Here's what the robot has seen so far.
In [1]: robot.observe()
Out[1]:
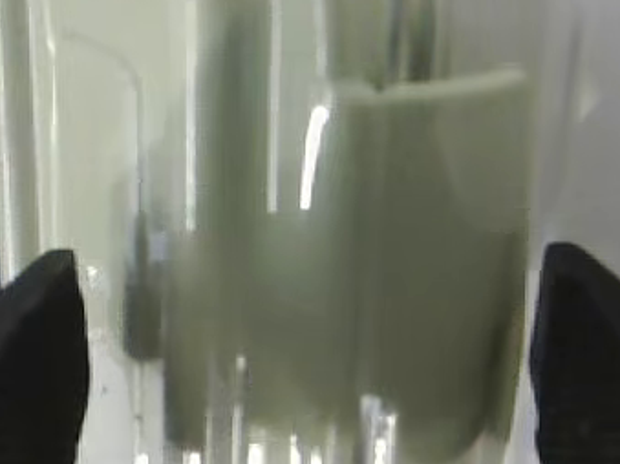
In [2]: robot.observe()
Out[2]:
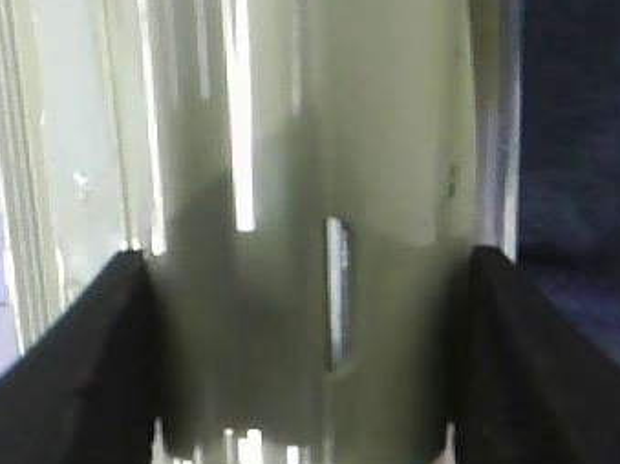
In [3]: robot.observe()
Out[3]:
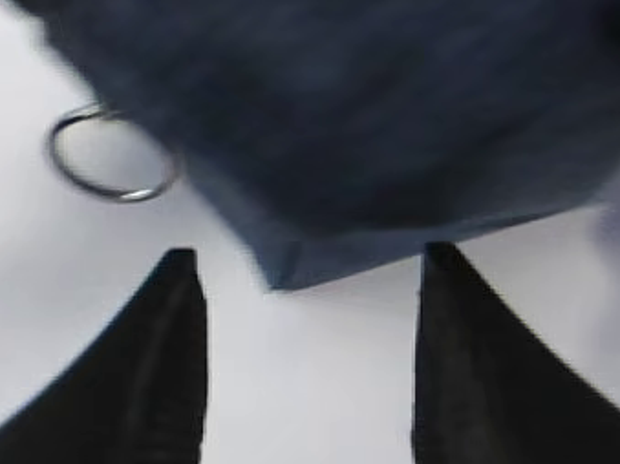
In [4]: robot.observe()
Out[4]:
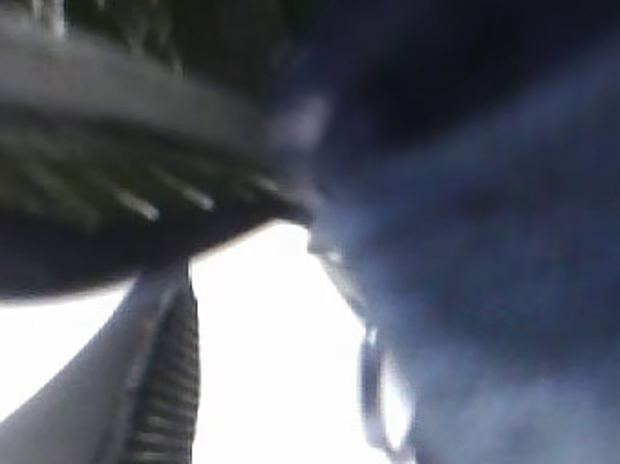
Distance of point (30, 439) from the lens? About 0.079 meters.
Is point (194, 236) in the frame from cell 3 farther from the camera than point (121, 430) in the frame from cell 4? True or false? True.
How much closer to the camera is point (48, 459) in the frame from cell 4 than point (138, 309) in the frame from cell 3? 0.026 meters.
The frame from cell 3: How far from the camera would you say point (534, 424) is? About 0.081 meters.
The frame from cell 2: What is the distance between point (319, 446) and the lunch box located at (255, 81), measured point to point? About 0.043 meters.
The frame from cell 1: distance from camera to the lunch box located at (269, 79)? About 0.098 meters.
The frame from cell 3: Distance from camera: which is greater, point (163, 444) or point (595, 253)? Point (595, 253).
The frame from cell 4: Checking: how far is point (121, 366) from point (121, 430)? About 0.012 meters.
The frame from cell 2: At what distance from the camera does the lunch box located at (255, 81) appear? About 0.093 meters.
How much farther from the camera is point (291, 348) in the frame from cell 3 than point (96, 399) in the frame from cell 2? 0.170 meters.
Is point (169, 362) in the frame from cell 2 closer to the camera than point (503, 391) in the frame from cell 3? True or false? False.
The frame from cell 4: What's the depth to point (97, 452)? About 0.077 meters.
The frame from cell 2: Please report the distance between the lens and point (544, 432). About 0.081 meters.
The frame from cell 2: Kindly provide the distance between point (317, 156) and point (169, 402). About 0.037 meters.
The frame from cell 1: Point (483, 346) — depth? About 0.113 meters.
